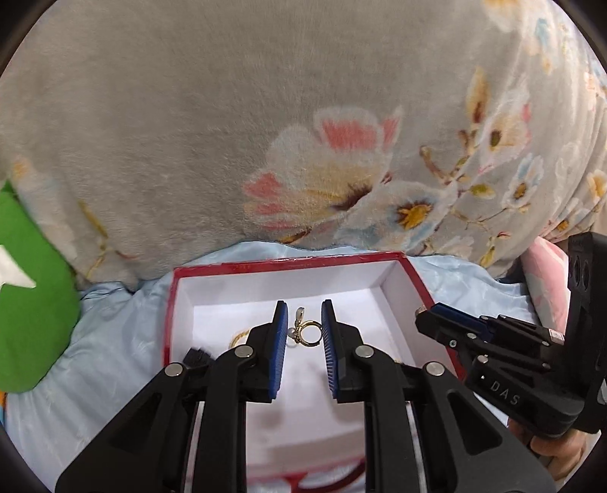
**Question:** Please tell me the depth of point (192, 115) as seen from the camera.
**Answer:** 17.5 centimeters or so.

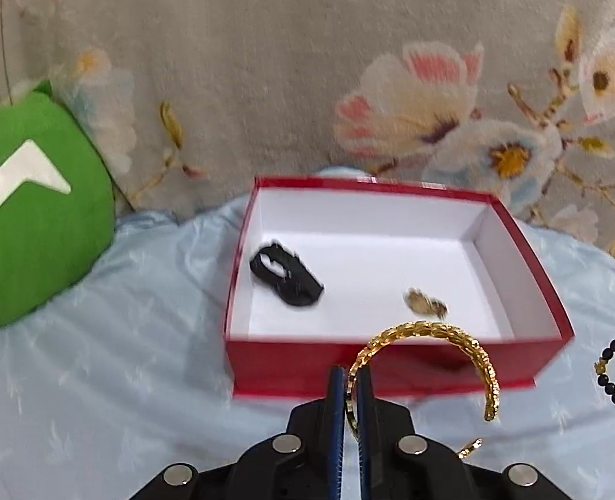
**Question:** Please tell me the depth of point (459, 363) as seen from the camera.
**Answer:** 27.6 centimeters or so.

